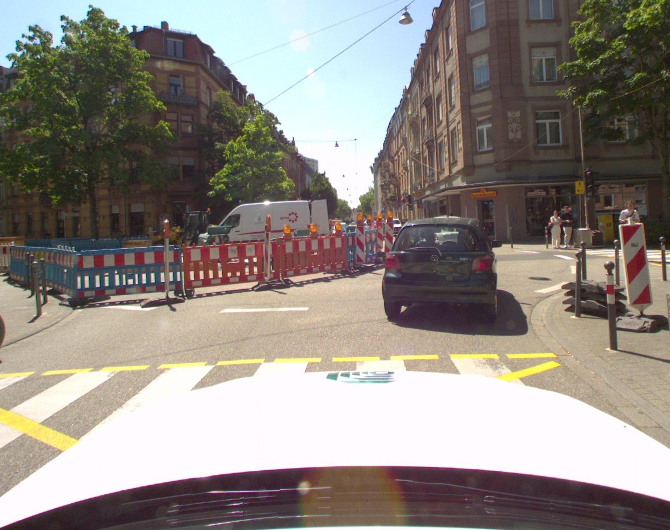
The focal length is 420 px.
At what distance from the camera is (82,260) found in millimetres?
9263

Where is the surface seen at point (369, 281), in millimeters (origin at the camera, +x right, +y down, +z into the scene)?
(855, 352, 9968)

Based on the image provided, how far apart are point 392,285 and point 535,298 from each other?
10.7ft

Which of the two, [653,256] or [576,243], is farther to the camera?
[653,256]

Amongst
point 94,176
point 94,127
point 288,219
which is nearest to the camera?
point 288,219

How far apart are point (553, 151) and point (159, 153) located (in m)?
29.8

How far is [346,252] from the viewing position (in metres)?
11.9

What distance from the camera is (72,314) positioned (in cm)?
821

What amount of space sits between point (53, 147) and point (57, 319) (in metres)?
23.5

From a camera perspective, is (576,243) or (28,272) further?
(28,272)

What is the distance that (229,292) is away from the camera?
9.19 metres

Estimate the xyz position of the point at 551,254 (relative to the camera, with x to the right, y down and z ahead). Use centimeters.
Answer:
(763, -37, 1434)

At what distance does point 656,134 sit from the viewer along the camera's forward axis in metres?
19.3

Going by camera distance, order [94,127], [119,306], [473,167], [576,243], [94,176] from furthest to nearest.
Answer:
[94,176] > [94,127] > [473,167] > [119,306] > [576,243]

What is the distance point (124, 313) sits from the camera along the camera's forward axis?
769 centimetres

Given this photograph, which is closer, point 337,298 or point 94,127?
point 337,298

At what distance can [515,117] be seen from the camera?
21727mm

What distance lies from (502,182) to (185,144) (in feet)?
84.9

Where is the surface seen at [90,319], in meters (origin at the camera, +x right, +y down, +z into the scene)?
(-4.14, 0.87, 7.50)

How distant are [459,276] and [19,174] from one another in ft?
108

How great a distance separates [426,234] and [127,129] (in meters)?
28.8

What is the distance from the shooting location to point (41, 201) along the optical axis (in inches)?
1675

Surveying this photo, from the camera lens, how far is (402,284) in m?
5.84
